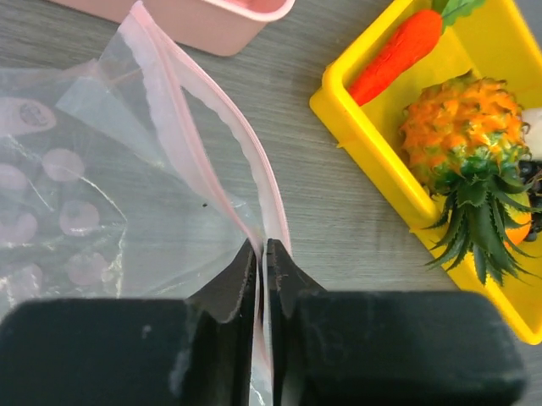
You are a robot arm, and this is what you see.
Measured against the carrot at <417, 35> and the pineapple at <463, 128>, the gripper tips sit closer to the pineapple.
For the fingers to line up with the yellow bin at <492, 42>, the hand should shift 25.6 cm to the right.
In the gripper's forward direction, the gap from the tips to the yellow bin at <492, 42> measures 29.7 cm.
